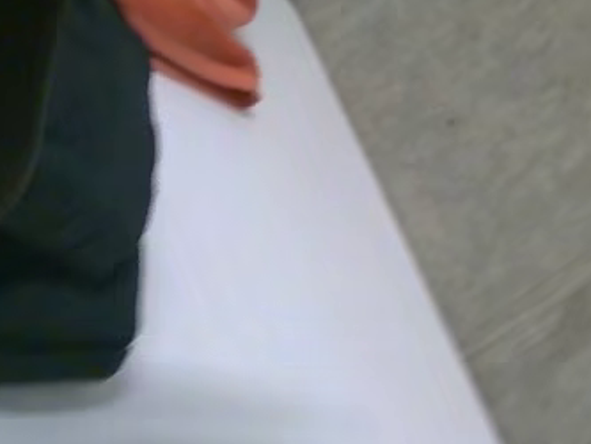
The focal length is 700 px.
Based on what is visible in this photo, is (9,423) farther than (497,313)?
No

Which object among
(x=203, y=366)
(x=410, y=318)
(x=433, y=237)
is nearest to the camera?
(x=203, y=366)

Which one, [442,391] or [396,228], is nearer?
[442,391]

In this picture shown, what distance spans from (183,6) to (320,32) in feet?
1.369

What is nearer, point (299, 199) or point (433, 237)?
point (299, 199)

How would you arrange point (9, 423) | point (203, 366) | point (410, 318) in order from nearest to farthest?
point (9, 423), point (203, 366), point (410, 318)

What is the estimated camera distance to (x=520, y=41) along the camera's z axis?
0.658 m

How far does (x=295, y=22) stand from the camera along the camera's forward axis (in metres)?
0.869

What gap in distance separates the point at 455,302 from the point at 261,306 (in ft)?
0.878

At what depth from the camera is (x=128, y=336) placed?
28.4 cm

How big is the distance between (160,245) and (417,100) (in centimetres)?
42.3

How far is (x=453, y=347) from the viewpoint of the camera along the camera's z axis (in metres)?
0.607

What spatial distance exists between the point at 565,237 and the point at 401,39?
313 millimetres

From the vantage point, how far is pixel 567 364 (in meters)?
0.543

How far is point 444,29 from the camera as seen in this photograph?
2.397ft

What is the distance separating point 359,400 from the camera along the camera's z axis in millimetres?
435

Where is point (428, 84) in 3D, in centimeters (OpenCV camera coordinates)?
(14.1, -14.6, 72.4)

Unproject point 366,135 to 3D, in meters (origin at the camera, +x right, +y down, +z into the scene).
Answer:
(0.079, -0.095, 0.763)

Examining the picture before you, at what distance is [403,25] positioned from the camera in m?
0.774

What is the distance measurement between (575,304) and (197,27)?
0.362 metres

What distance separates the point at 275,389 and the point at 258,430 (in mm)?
33

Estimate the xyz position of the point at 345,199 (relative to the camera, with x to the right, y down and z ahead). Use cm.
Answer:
(4.5, -2.0, 62.2)

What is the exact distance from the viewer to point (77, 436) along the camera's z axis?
0.276 meters
